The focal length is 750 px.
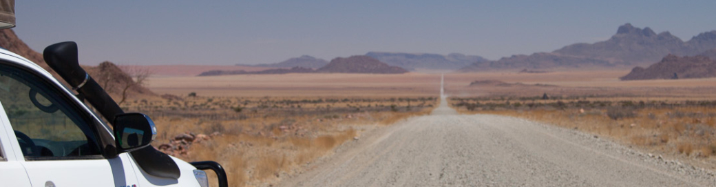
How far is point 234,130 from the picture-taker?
94.3 feet

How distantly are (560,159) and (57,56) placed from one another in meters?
12.5

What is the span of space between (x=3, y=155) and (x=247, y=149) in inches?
653

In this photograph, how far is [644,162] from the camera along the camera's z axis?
14428mm

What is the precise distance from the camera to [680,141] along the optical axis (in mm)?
19797

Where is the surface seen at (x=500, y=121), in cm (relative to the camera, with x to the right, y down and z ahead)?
(601, 116, 3142)

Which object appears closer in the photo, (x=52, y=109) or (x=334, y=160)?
(x=52, y=109)

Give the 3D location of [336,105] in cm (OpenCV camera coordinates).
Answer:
(-217, 128, 7708)

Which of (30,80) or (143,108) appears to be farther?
(143,108)

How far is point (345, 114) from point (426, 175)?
115 ft

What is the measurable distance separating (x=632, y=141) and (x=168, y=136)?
14.2 meters

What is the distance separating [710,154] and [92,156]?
16549mm

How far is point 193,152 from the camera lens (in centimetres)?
1876

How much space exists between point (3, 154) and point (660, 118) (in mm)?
36565

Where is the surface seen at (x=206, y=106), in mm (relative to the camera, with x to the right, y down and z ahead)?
(-14273, 1262, 71728)

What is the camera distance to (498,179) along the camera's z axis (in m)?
11.8

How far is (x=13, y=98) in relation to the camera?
3.61 m

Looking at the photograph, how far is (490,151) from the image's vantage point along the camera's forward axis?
54.8 feet

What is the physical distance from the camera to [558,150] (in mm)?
16699

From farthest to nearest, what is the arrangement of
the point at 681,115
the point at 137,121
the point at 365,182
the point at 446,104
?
the point at 446,104
the point at 681,115
the point at 365,182
the point at 137,121

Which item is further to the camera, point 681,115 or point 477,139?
point 681,115

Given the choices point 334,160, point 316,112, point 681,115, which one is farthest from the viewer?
point 316,112

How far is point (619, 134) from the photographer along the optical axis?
23495mm
